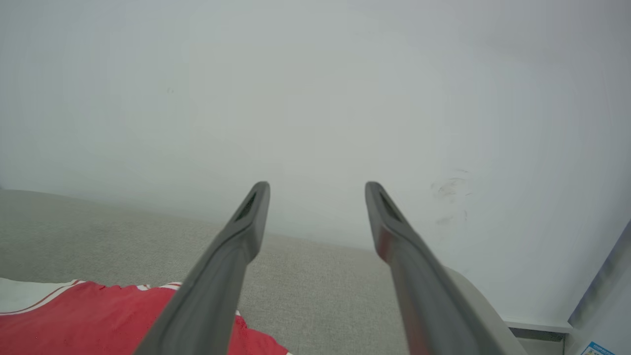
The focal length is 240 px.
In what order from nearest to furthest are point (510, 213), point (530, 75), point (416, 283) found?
point (416, 283)
point (530, 75)
point (510, 213)

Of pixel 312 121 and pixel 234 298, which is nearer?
pixel 234 298

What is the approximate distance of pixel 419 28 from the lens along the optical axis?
522 millimetres

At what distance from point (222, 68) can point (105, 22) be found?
0.31 metres

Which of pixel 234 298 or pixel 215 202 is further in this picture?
pixel 215 202

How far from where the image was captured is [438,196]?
2.061 ft

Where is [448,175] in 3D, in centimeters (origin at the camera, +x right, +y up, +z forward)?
(34.1, -0.1, 61.1)

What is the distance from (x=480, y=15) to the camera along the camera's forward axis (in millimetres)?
506

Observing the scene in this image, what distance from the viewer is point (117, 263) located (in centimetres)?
34.5

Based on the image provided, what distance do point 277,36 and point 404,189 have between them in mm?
485

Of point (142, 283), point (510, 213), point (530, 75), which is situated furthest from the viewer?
point (510, 213)

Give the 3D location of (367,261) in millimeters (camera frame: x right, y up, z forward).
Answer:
(100, -165, 462)

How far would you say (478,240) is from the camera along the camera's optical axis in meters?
0.66

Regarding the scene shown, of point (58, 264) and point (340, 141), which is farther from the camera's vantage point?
point (340, 141)

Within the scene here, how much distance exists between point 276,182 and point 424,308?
59.7cm

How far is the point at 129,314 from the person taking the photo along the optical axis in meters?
0.23

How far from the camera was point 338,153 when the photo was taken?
2.003 ft

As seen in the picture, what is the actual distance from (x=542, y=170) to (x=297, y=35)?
2.284 feet

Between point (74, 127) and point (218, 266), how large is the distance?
0.87 metres

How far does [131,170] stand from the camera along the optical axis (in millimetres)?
663

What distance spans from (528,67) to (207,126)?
30.64 inches

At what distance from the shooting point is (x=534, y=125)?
0.56m

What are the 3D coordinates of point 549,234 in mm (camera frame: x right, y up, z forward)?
(653, -166, 643)
